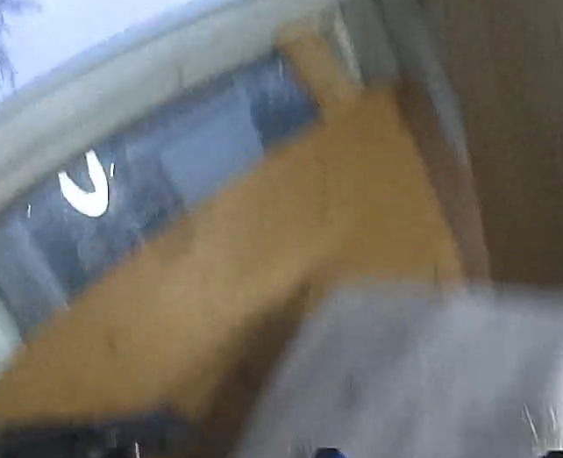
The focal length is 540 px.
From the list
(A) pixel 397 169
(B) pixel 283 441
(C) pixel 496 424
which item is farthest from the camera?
(A) pixel 397 169

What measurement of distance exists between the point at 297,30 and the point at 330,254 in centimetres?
20.9

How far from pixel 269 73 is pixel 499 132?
0.211 metres

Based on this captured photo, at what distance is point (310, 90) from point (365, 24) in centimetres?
8.2

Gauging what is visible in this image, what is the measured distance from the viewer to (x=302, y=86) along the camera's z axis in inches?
18.85

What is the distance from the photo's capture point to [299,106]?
478 mm

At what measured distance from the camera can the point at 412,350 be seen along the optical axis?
21.5cm

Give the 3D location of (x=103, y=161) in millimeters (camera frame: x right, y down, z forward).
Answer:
(-149, -59, 426)

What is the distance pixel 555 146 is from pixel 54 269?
1.271ft

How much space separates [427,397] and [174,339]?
8.83 inches

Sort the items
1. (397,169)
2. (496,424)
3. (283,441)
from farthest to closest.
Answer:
(397,169) > (283,441) > (496,424)

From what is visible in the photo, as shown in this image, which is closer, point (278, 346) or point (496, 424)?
point (496, 424)

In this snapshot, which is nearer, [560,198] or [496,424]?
[496,424]

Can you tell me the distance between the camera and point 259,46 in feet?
1.526

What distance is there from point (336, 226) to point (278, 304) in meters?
0.082

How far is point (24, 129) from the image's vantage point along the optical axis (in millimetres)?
389

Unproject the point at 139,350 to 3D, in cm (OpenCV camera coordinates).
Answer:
(-10.1, 7.9, 36.0)

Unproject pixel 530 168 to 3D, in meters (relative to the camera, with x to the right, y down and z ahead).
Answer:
(0.178, -0.048, 0.362)

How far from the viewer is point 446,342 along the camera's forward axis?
20.8cm

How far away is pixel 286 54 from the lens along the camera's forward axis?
47.5cm

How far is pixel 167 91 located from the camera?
1.429ft

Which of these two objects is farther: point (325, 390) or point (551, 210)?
point (551, 210)

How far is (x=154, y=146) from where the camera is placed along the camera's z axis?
0.442 metres
